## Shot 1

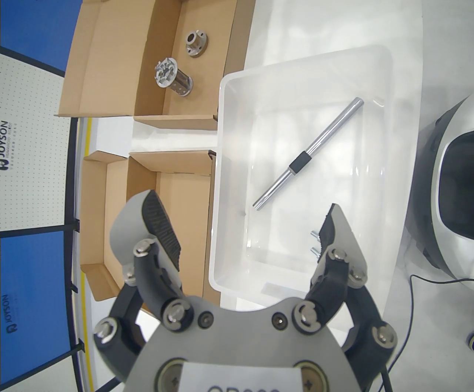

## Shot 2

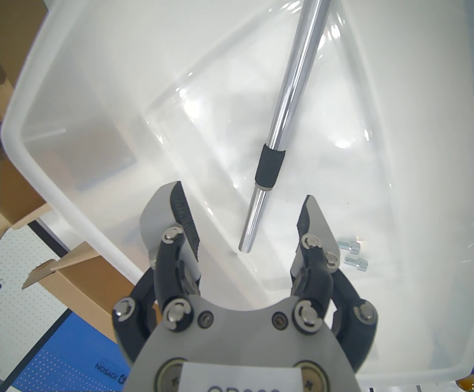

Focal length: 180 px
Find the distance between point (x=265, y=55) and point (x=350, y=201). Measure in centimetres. Roughly 13.2 cm in a straight line.
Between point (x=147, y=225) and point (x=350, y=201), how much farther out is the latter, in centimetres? by 5.7 cm
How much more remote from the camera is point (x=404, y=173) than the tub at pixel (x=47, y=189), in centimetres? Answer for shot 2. Something like 2.8 cm.
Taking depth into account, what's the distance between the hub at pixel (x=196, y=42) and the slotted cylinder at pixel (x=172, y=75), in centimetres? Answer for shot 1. 8.9 cm or so.
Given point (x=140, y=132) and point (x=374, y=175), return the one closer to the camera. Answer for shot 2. The nearer one is point (x=374, y=175).
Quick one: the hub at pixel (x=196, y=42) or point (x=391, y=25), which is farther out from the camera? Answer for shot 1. The hub at pixel (x=196, y=42) is the more distant one.
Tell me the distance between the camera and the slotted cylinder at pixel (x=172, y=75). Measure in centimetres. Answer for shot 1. That's 31.0 cm.
